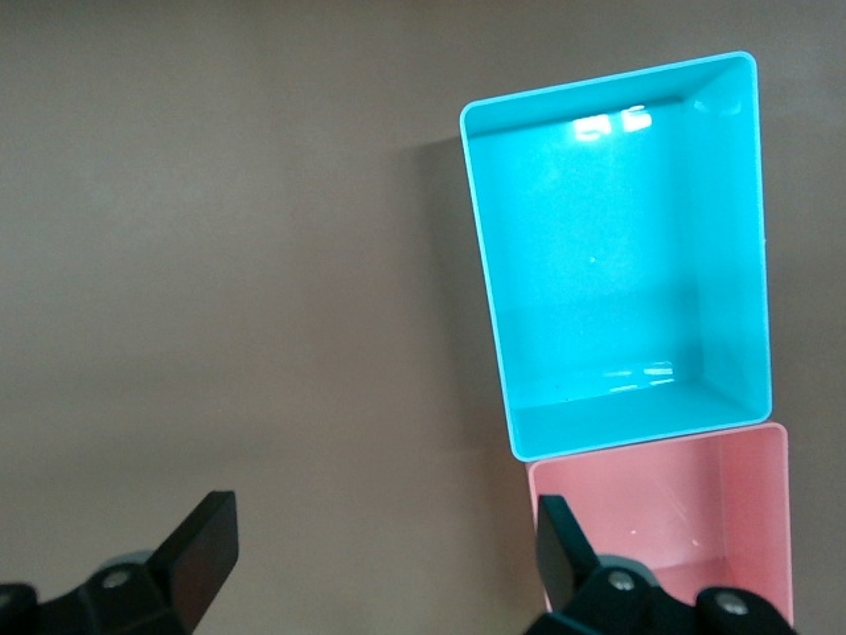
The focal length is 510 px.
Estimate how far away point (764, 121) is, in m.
0.508
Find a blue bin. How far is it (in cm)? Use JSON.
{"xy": [615, 185], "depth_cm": 52.4}
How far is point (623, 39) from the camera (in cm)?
49.4
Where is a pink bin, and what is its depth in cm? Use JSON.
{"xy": [694, 506], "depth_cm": 59.3}
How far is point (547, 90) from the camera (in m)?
0.411
